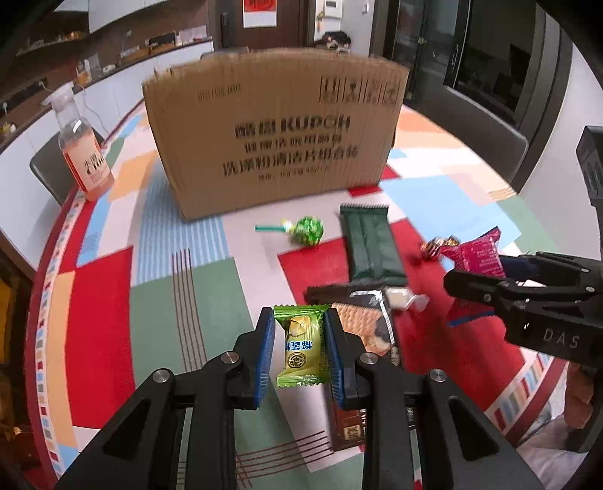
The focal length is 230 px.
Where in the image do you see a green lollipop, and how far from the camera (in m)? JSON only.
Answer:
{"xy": [307, 231], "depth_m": 0.196}

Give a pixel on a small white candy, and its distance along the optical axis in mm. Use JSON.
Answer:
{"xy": [401, 298], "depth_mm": 169}

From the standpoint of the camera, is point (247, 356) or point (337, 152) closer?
point (247, 356)

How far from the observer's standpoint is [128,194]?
0.261 metres

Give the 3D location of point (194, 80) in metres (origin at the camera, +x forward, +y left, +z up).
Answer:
(0.116, 0.073, 0.124)

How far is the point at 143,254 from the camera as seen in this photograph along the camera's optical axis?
20.2 cm

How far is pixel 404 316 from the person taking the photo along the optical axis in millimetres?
172

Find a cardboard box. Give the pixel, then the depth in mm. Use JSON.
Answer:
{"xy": [271, 132], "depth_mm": 172}

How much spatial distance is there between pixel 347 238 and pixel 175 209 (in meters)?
0.194

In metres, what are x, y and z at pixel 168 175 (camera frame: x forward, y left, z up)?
(0.170, 0.113, 0.070)

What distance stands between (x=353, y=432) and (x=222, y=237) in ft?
0.649

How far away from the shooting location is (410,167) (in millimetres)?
306

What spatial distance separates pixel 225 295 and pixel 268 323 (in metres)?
0.090

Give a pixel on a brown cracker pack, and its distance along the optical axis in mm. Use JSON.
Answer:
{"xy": [361, 328], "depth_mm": 150}

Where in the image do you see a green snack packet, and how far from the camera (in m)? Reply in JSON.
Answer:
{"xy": [300, 345], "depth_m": 0.106}

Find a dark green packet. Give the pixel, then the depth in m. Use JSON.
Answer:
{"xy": [371, 243], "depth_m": 0.203}

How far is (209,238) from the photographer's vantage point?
214 mm

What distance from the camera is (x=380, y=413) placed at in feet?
0.162

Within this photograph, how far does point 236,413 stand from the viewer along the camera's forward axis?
127 mm

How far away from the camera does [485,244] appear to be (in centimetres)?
12.7

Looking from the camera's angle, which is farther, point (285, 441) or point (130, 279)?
point (130, 279)

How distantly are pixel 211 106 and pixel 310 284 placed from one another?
16.2cm

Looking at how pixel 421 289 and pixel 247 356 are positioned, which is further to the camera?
pixel 421 289
